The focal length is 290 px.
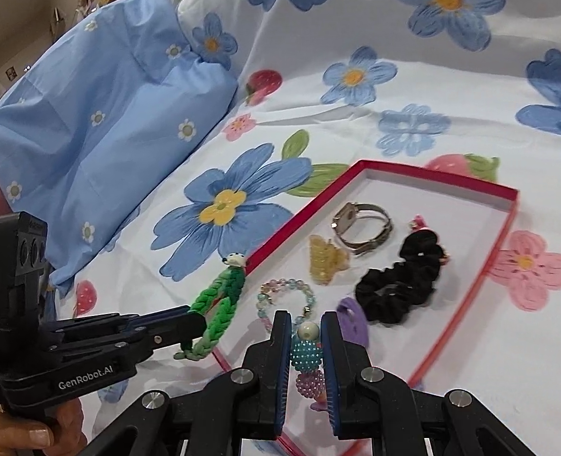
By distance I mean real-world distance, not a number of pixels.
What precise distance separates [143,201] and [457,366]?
626 mm

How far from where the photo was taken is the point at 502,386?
0.130 metres

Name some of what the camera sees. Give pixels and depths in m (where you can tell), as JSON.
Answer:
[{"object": "red tray", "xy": [461, 307], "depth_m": 0.163}, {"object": "bead bracelet", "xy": [306, 356]}]

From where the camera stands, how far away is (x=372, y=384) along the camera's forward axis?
0.222 ft

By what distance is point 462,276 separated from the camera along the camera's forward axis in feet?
0.676

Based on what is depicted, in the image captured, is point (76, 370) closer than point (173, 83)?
Yes

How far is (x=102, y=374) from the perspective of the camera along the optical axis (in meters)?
0.120

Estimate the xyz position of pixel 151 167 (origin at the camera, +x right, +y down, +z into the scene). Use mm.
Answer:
(-284, -134, 590)

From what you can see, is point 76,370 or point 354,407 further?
point 76,370

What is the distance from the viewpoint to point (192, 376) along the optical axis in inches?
9.14

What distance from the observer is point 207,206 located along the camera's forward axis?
467 mm

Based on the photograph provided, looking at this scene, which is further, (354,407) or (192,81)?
(192,81)

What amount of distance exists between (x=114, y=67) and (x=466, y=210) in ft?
2.903

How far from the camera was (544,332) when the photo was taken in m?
0.135

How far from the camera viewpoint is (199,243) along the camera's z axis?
16.15 inches

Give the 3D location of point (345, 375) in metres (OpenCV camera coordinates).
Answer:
(0.018, 0.042, 0.074)

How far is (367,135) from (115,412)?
473mm
